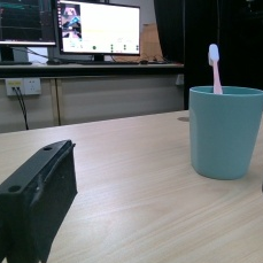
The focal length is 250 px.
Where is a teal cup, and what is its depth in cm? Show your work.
Position in the image: (227, 132)
Endpoints: (190, 133), (257, 133)
Apparent size = 257 - 190 = 67 px
Actual size ≈ 7.6 cm
Depth = focal length * actual size / apparent size = 250 * 7.6 / 67 = 28.4 cm
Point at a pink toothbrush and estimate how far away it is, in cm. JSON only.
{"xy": [215, 69], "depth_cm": 34.4}
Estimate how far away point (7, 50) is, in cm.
161.9
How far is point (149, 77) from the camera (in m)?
1.76
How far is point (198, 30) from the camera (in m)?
1.42
